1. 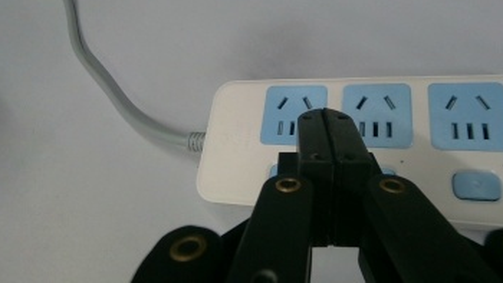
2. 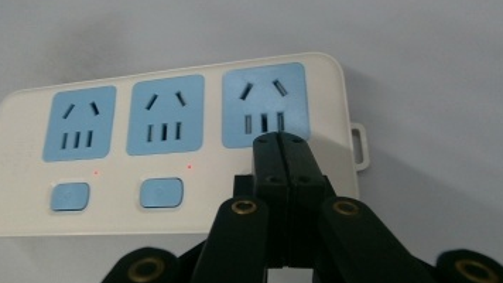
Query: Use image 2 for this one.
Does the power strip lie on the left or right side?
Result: Left.
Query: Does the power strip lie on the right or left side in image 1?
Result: Right.
